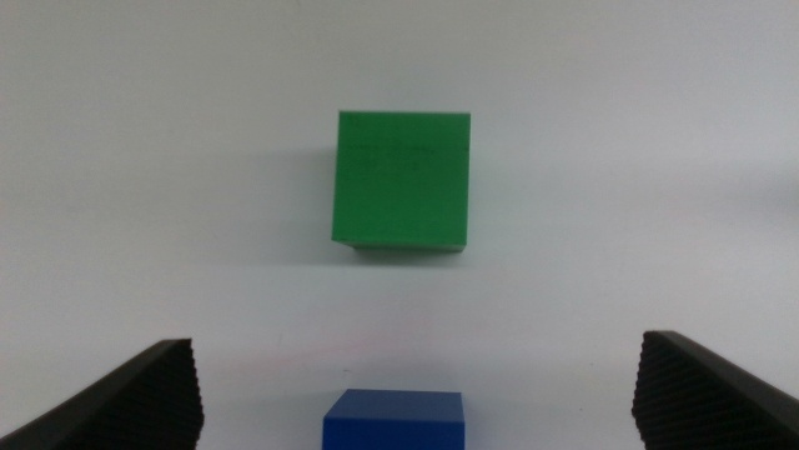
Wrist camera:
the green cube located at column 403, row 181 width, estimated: 4.8 centimetres
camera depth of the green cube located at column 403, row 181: 20.0 centimetres
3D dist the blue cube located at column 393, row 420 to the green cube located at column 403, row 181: 8.3 centimetres
